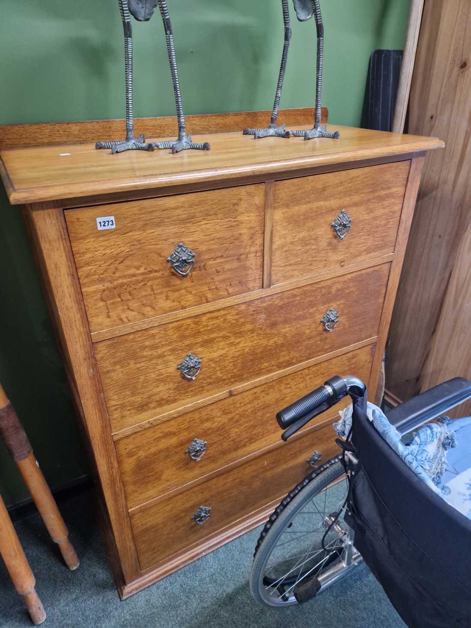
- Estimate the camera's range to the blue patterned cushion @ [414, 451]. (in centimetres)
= 110.6
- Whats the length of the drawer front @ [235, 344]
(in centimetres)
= 64.7
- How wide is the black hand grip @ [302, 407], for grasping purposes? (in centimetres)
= 2.9
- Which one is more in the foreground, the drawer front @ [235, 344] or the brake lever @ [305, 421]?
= brake lever
